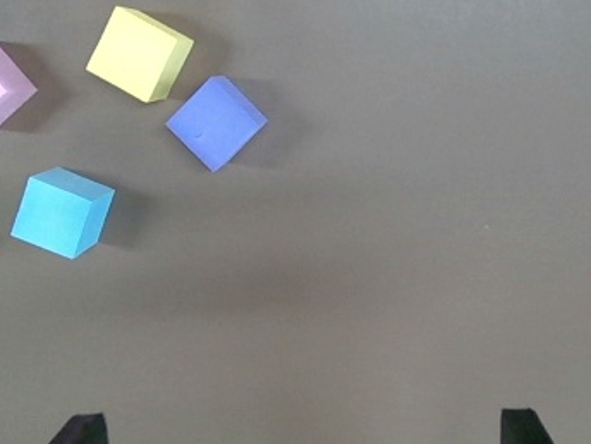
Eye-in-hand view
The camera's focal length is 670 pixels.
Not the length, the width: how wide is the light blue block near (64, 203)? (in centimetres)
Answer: Roughly 7.6 cm.
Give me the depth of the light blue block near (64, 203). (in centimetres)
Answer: Roughly 60.0 cm.
